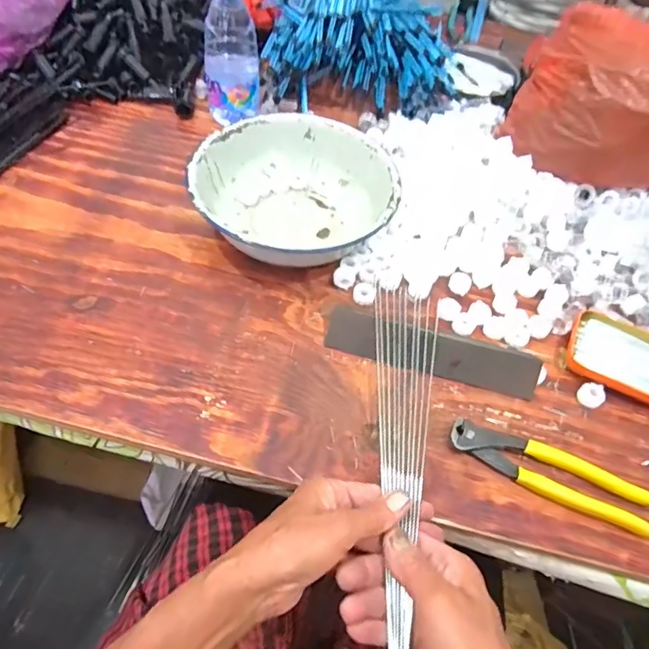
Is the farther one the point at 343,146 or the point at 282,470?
the point at 343,146

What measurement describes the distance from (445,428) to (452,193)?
281 mm

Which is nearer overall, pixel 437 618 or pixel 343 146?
pixel 437 618

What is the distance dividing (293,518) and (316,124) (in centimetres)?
44.4

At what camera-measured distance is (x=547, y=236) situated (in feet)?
1.89

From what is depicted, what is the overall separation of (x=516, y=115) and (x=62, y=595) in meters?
1.14

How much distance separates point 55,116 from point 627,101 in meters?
0.65

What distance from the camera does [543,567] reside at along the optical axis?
406 mm

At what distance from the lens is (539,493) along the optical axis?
1.348 feet

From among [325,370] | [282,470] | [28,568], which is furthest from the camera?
[28,568]

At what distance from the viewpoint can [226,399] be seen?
43.7 cm

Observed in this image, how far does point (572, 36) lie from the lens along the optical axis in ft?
1.97

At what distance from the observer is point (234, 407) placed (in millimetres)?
434

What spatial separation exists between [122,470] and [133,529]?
126mm

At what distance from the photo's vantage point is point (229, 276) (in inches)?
20.42

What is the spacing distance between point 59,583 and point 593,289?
3.532 ft

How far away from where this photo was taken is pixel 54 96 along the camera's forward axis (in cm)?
65.8

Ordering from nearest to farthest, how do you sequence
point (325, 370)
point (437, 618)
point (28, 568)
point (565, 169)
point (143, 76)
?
point (437, 618) → point (325, 370) → point (565, 169) → point (143, 76) → point (28, 568)

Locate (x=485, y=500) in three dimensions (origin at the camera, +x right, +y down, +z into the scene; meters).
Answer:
(0.130, 0.142, 0.403)

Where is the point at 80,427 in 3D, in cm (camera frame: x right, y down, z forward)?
(-19.9, 8.4, 40.6)

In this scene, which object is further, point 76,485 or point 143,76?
point 76,485

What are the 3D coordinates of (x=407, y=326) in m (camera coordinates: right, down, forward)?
(0.075, 0.002, 0.464)

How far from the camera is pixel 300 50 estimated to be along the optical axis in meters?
0.70
